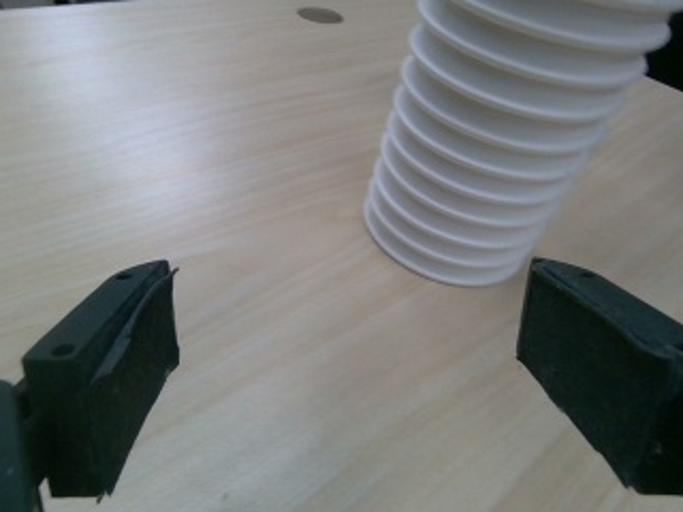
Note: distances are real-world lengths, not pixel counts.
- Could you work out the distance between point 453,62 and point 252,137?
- It's about 15.4 centimetres.
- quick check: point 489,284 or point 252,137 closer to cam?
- Looks like point 489,284.
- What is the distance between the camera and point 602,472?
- Close to 17.6 centimetres.
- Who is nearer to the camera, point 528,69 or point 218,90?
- Closer: point 528,69
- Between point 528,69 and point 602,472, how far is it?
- My estimate is 14.6 centimetres.
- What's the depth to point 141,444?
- Roughly 14.8 centimetres.
